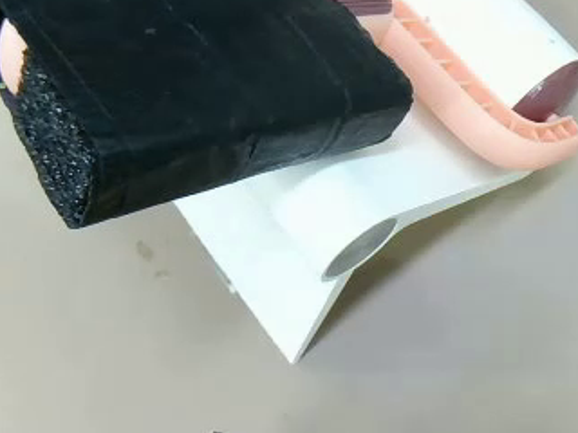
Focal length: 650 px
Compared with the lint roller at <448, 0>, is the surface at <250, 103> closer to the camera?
Yep
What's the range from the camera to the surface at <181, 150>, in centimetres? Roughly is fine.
11 centimetres
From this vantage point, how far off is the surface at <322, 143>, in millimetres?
143 millimetres
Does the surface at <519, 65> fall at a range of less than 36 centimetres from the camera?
Yep
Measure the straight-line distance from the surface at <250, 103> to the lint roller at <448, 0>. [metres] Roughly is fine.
0.10 metres
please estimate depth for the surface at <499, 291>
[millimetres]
226 millimetres
